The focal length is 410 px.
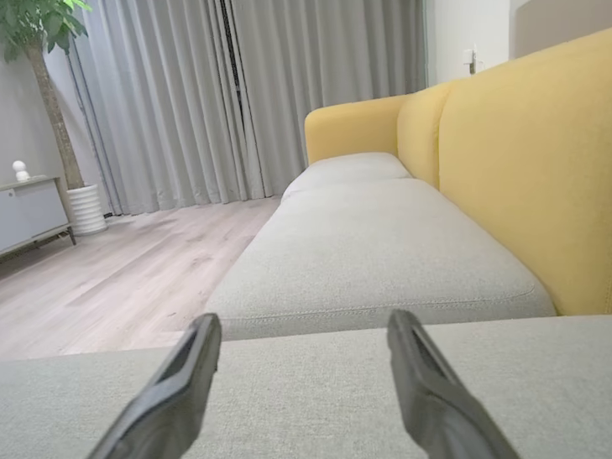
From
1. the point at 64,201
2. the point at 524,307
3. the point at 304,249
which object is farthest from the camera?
the point at 64,201

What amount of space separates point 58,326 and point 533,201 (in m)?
1.613

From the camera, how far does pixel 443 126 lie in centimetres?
148.3

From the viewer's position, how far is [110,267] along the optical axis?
2265 millimetres

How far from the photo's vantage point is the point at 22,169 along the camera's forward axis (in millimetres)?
2794

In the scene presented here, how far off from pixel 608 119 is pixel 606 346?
30.0 centimetres

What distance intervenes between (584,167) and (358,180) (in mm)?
1189

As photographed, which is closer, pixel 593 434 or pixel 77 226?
pixel 593 434

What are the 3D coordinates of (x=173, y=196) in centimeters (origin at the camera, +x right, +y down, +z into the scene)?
(-122.7, -29.6, 389.5)

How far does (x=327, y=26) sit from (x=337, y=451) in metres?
3.609

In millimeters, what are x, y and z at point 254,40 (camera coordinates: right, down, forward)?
(-409, -1487, 3528)

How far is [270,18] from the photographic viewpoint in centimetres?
347.5

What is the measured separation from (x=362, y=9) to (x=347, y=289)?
3.281 m

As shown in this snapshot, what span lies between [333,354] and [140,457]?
35.8cm

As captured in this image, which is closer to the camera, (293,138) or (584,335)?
(584,335)

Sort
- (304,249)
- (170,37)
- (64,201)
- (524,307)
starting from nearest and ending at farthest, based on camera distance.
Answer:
(524,307) < (304,249) < (64,201) < (170,37)

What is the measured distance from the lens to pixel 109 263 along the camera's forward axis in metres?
2.302

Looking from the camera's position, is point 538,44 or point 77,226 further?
point 77,226

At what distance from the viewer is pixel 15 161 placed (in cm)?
292.9

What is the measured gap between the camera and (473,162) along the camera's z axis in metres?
1.096

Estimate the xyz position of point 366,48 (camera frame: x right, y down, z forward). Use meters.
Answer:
(0.468, -1.394, 3.455)

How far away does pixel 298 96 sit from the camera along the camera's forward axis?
3589mm

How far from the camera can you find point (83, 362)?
18.26 inches
